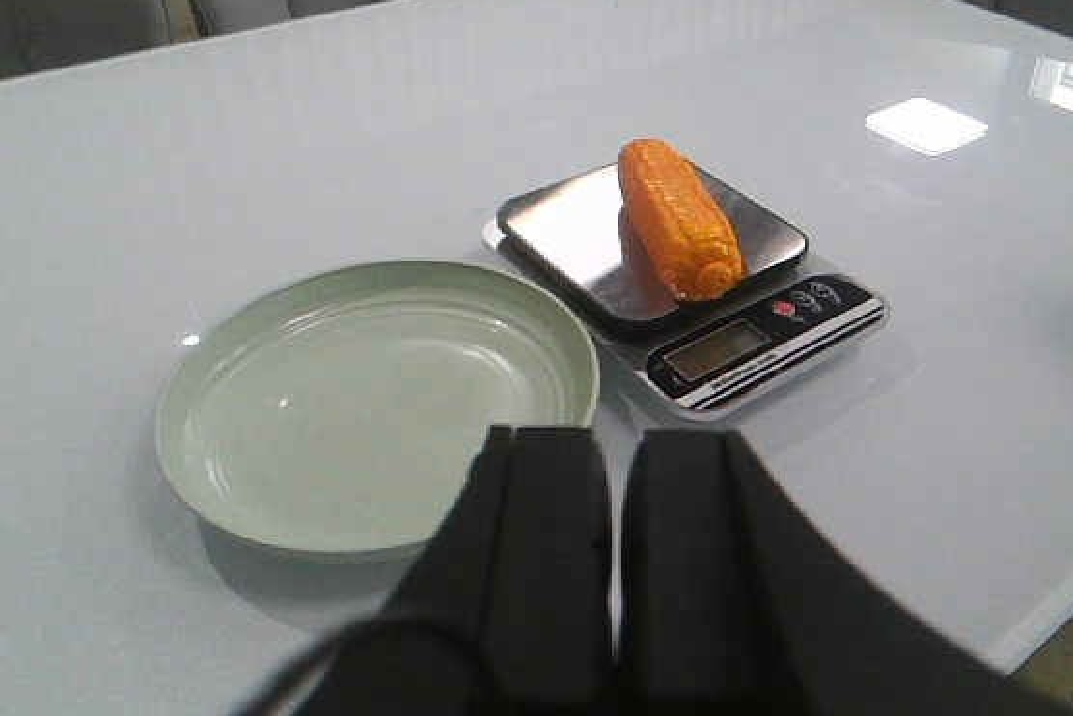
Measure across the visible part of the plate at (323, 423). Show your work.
Physical span ≈ 19.1 cm
Edge pixels: (203, 517), (529, 282)
Span in the image = √((529 - 203)² + (517 - 282)²) = 402 px
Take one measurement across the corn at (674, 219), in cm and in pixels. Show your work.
Physical span ≈ 4.3 cm
Edge pixels: (639, 238), (714, 199)
Span in the image = √((714 - 639)² + (238 - 199)²) = 85 px
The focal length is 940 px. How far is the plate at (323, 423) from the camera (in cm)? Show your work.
Distance from the camera = focal length × physical span / span in the image = 940 × 19.1 / 402 = 44.7 cm
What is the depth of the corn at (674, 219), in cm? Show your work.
Distance from the camera = focal length × physical span / span in the image = 940 × 4.3 / 85 = 47.6 cm
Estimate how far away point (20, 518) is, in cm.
40.4
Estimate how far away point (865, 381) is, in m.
0.488
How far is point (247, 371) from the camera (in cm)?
46.1
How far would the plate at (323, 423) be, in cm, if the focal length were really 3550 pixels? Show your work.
Distance from the camera = focal length × physical span / span in the image = 3550 × 19.1 / 402 = 168.7 cm
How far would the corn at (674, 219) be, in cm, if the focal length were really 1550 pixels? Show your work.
Distance from the camera = focal length × physical span / span in the image = 1550 × 4.3 / 85 = 78.4 cm
